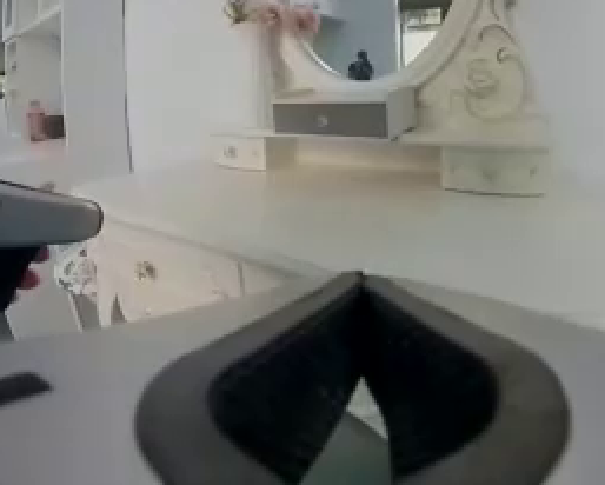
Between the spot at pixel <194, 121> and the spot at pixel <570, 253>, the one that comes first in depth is the spot at pixel <570, 253>.
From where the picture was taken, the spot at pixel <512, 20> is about 46 centimeters away.
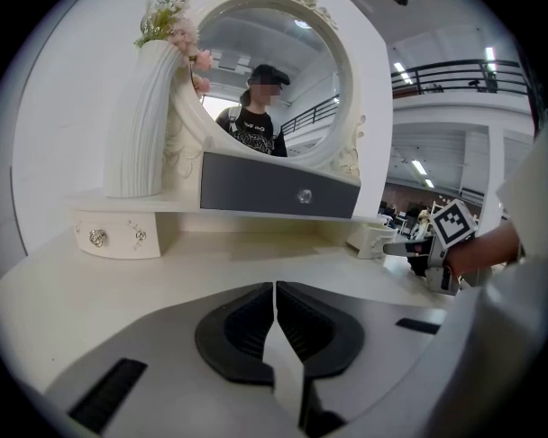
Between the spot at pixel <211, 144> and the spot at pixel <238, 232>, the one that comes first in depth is the spot at pixel <211, 144>.
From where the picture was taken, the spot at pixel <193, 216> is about 26 centimeters away.
